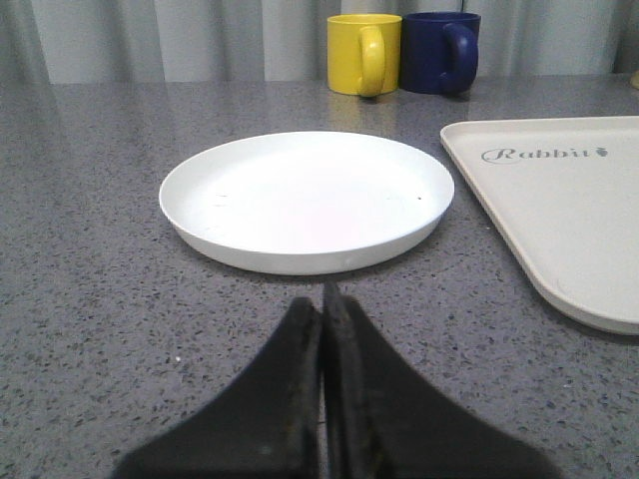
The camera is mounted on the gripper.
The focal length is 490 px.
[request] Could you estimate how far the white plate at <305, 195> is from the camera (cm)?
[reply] 34.0 cm
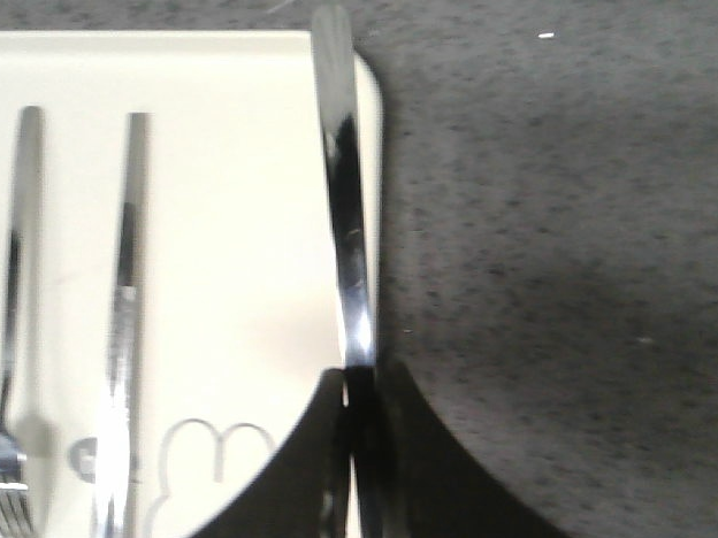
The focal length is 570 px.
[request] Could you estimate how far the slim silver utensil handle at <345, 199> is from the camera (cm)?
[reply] 9.5 cm
